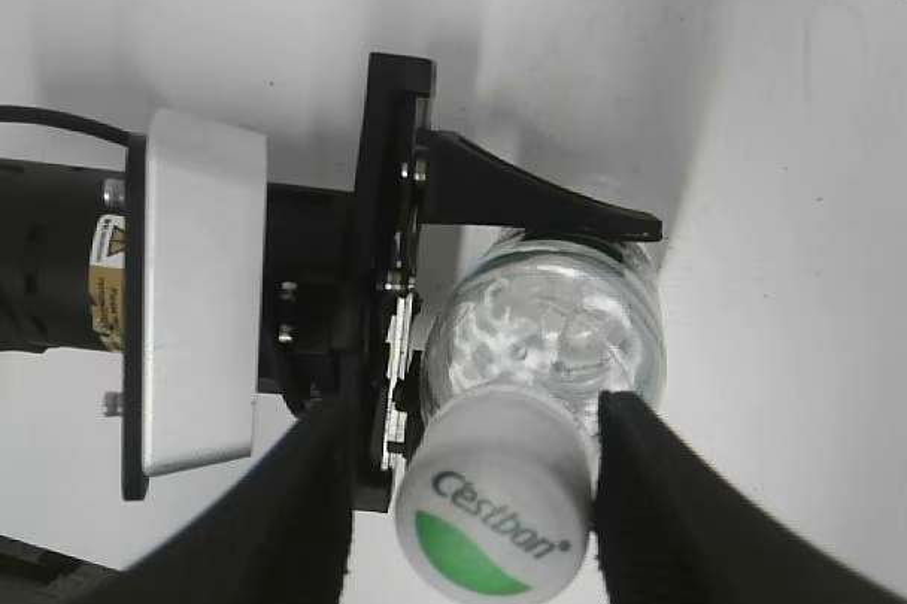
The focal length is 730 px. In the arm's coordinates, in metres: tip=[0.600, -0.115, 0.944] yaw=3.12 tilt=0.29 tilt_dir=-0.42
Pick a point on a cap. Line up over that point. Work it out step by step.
Cap: at (490, 522)
Going straight down, the gripper lands at: (473, 454)
Error right in the picture ≈ 0.005 m
Error up in the picture ≈ -0.003 m
Picture right, in the arm's axes = (cos(yaw), sin(yaw)) = (cos(3.12), sin(3.12)) = (-1.000, 0.022)
Picture up, in the arm's axes = (-sin(yaw), cos(yaw)) = (-0.022, -1.000)
Move = error right × picture right + error up × picture up = 0.005 × (-1.000, 0.022) + (-0.003) × (-0.022, -1.000) = (-0.005, 0.003) m
Target = tip + move = (0.600, -0.115) + (-0.005, 0.003) = (0.595, -0.112) m
Distance to move = √((-0.005)² + 0.003²) = 0.006 m
Already lined up (within 0.02 m)? 0.006 < 0.02, so yes
